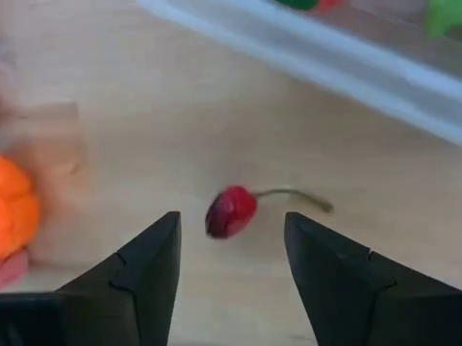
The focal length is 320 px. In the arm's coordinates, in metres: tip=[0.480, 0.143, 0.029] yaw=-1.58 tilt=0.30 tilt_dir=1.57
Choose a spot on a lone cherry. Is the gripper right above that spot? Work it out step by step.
Lone cherry: at (232, 210)
Going straight down, the gripper lands at: (250, 205)
Offset right in the picture ≈ -0.006 m
Offset up in the picture ≈ -0.001 m
Picture right, in the arm's axes = (cos(yaw), sin(yaw)) = (cos(-1.58), sin(-1.58)) = (-0.009, -1.000)
Picture up, in the arm's axes = (-sin(yaw), cos(yaw)) = (1.000, -0.009)
Move = offset right × picture right + offset up × picture up = -0.006 × (-0.009, -1.000) + (-0.001) × (1.000, -0.009) = (-0.001, 0.006) m
New position = tip + move = (0.480, 0.143) + (-0.001, 0.006) = (0.479, 0.149) m
Length of the move = √((-0.001)² + 0.006²) = 0.006 m
Lined up (within 0.02 m)? 0.006 < 0.02, so yes
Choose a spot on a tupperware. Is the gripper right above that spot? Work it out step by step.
Tupperware: at (339, 58)
Going straight down, the gripper lands at: (250, 205)
Offset right in the picture ≈ 0.026 m
Offset up in the picture ≈ 0.055 m
Picture right, in the arm's axes = (cos(yaw), sin(yaw)) = (cos(-1.58), sin(-1.58)) = (-0.009, -1.000)
Picture up, in the arm's axes = (-sin(yaw), cos(yaw)) = (1.000, -0.009)
Move = offset right × picture right + offset up × picture up = 0.026 × (-0.009, -1.000) + 0.055 × (1.000, -0.009) = (0.055, -0.026) m
New position = tip + move = (0.480, 0.143) + (0.055, -0.026) = (0.535, 0.117) m
Length of the move = √(0.055² + (-0.026)²) = 0.061 m
Lined up (within 0.02 m)? 0.061 ≥ 0.02, so no
